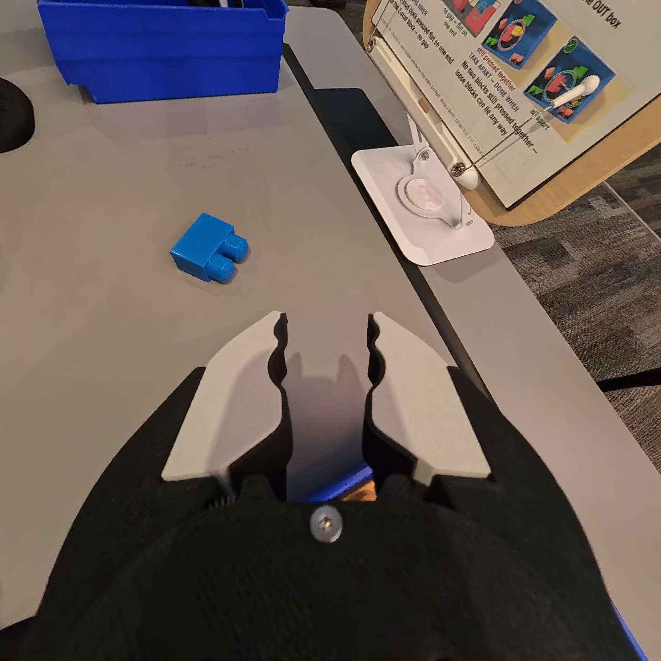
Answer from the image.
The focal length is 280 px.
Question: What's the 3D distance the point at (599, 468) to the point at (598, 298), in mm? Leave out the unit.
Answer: 1644

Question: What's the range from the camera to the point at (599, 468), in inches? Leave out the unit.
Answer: 12.5

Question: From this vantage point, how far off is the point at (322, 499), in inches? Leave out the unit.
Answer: 7.8

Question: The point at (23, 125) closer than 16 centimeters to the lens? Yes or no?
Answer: No

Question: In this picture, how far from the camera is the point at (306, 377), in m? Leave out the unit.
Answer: 0.296

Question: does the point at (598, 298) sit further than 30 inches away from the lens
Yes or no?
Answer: Yes

